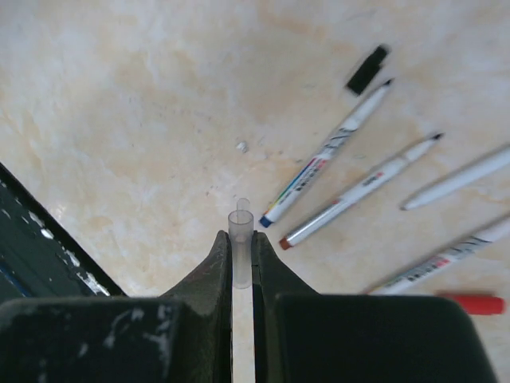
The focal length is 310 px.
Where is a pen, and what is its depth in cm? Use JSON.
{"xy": [358, 116], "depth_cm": 21.3}
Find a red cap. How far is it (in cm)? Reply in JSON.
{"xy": [476, 305], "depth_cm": 21.9}
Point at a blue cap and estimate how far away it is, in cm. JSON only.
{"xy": [264, 221], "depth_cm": 23.3}
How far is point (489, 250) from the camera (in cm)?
22.0
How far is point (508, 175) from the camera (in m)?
0.211
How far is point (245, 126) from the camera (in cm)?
23.5
